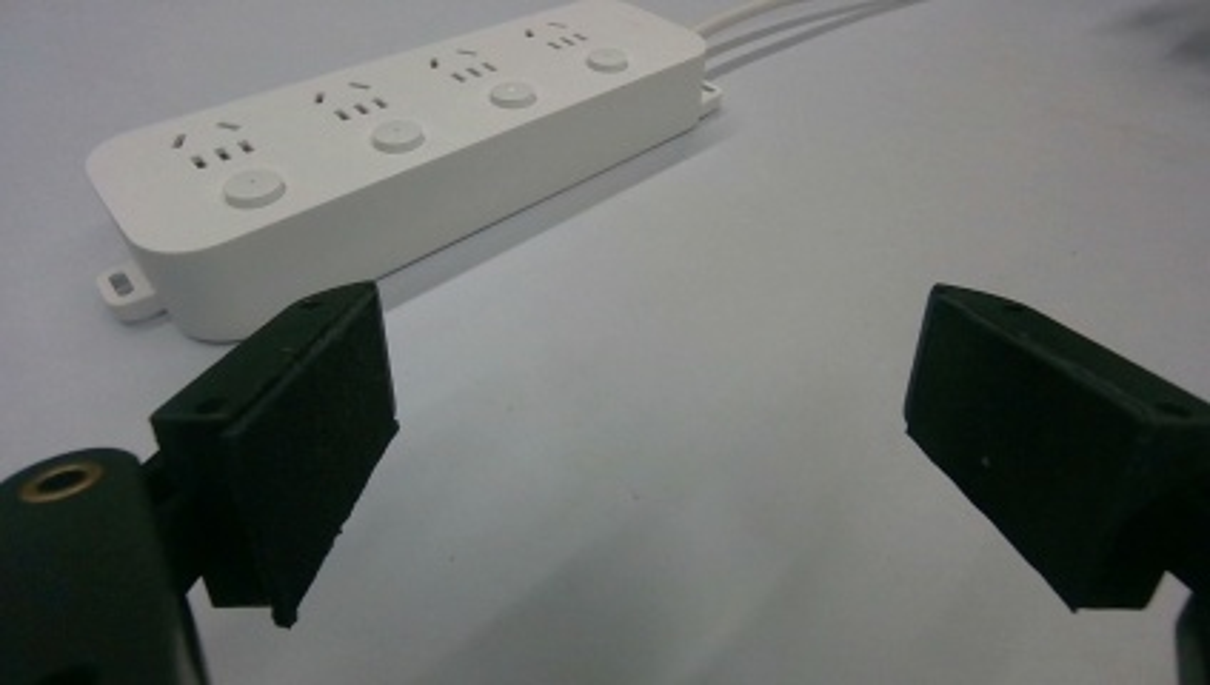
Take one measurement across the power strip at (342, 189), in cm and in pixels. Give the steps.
True size ≈ 19.5 cm
Edges: (133, 250), (708, 83)
Size in pixels = √((708 − 133)² + (250 − 83)²) = 599 px
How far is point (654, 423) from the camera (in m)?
0.15
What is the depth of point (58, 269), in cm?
18.5
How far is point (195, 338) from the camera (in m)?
0.17
